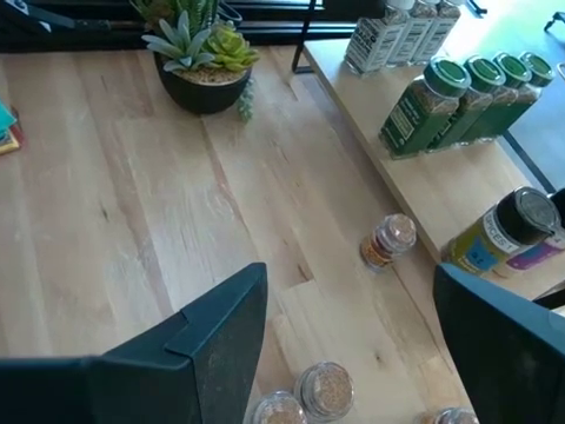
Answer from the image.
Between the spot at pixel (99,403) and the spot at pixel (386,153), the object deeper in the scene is the spot at pixel (386,153).
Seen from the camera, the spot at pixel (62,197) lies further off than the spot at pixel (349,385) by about 88 mm.
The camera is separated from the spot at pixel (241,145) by 434 mm.
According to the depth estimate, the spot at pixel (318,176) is 438 mm from the camera.
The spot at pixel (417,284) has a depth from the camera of 393 mm.
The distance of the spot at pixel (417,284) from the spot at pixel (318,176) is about 162 mm.
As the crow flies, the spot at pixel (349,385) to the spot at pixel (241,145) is 275 mm.
